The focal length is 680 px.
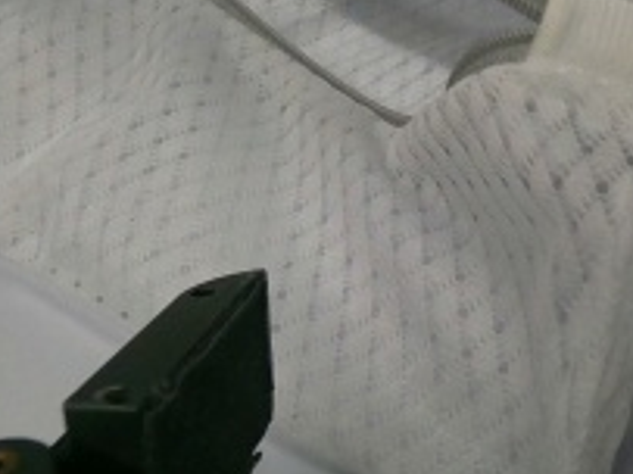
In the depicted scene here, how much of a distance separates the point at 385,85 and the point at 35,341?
87 millimetres

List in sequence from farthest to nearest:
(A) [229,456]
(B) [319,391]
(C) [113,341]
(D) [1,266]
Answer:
(D) [1,266], (C) [113,341], (B) [319,391], (A) [229,456]

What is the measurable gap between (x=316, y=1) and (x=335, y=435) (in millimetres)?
115

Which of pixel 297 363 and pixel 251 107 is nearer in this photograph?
pixel 297 363

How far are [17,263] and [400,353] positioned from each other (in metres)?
0.10

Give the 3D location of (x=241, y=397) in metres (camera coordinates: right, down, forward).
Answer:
(-0.008, 0.019, 0.082)

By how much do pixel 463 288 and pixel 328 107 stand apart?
61 mm

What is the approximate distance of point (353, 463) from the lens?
0.10 metres

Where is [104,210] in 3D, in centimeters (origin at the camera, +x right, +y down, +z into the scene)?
(-4.1, -0.5, 14.6)

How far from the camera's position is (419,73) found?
146mm

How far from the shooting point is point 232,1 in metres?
0.18

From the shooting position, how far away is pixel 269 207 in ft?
0.44

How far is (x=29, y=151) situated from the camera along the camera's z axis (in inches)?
6.89

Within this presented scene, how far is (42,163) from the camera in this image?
16.9 centimetres

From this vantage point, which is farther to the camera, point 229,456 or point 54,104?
point 54,104

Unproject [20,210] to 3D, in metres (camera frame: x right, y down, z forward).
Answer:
(-0.062, -0.006, 0.161)

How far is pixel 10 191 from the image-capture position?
16.6cm

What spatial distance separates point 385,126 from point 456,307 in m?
0.05

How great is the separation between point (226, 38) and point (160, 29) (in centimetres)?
1.8

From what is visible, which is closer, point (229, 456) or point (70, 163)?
point (229, 456)

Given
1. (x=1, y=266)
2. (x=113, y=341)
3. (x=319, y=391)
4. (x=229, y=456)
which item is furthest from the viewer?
(x=1, y=266)

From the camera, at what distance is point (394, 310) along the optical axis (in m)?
0.10

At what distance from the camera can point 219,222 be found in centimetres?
13.5
